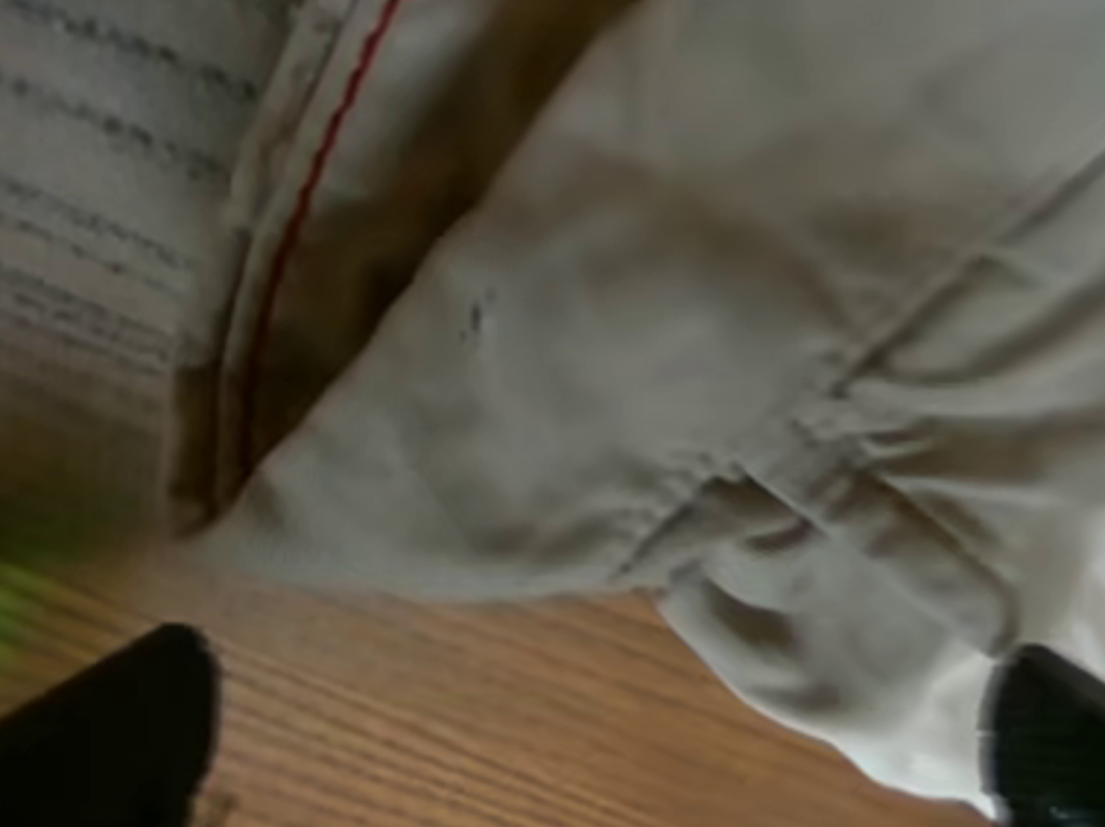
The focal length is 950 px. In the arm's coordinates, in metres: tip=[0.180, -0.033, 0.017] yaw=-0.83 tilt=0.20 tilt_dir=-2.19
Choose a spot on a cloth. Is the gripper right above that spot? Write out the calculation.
Cloth: at (960, 328)
Where the gripper would land: (598, 612)
Gap right in the image ≈ 0.032 m
Gap up in the image ≈ 0.034 m
Image right, in the arm's axes = (cos(yaw), sin(yaw)) = (cos(-0.83), sin(-0.83)) = (0.675, -0.738)
Image up, in the arm's axes = (-sin(yaw), cos(yaw)) = (0.738, 0.675)
Move = gap right × image right + gap up × image up = 0.032 × (0.675, -0.738) + 0.034 × (0.738, 0.675) = (0.047, -0.001) m
New position = tip + move = (0.180, -0.033) + (0.047, -0.001) = (0.227, -0.034) m
Length of the move = √(0.047² + (-0.001)²) = 0.047 m
Lined up (within 0.02 m)? 0.047 ≥ 0.02, so no
